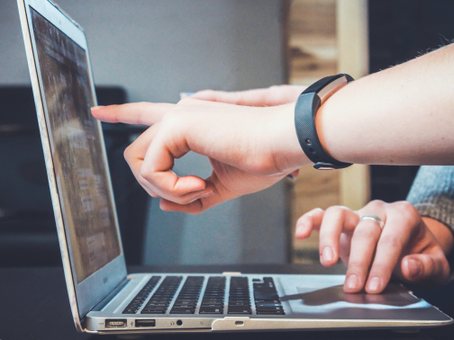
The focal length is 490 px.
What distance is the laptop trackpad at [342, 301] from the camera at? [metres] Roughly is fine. 0.27 m
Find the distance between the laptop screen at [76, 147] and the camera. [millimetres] 291 mm
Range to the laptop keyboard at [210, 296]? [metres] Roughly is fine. 0.27 m
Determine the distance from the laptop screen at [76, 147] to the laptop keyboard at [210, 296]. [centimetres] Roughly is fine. 12 cm
